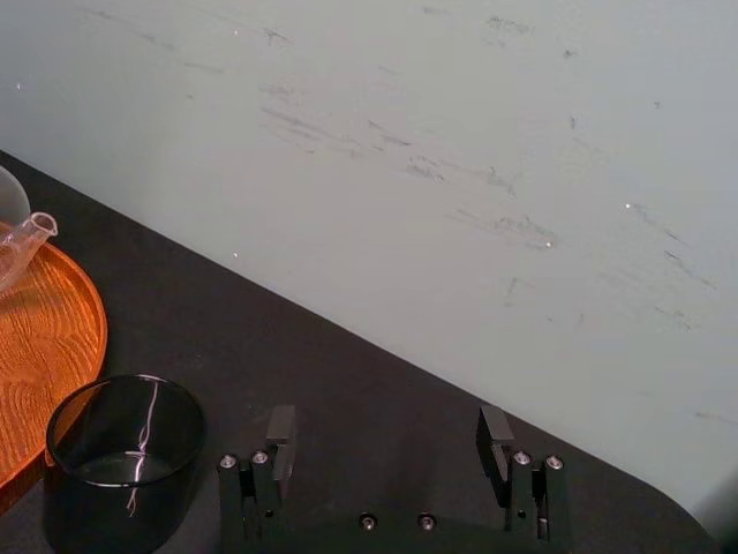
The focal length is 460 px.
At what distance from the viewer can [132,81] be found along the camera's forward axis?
427 mm

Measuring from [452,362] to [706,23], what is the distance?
0.991 ft

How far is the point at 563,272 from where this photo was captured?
1.173 ft

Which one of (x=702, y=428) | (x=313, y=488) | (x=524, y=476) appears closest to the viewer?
(x=524, y=476)

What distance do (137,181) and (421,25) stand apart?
12.62 inches

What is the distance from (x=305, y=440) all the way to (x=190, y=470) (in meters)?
0.11

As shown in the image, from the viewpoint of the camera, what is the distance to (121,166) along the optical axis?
0.47 m

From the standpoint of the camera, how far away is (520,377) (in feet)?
1.32

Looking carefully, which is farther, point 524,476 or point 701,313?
point 701,313

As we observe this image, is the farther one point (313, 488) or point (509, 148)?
point (509, 148)

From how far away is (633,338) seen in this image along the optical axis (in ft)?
1.18

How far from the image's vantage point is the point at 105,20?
41.5 centimetres

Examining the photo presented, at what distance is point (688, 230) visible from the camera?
0.32 metres

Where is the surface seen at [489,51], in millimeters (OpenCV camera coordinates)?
(83, -164, 319)

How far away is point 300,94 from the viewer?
0.38 meters

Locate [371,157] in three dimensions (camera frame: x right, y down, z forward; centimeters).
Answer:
(0.0, -10.4, 37.5)

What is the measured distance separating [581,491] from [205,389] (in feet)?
0.99

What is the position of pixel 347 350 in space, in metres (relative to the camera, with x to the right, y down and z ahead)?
(-0.022, 0.061, 0.416)

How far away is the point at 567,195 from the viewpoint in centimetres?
33.6

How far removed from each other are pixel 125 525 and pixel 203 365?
14.9 cm

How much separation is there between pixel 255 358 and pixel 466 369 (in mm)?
189

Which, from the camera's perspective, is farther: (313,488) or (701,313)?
(701,313)

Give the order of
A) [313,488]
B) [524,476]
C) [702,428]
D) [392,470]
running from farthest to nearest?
[702,428]
[392,470]
[313,488]
[524,476]
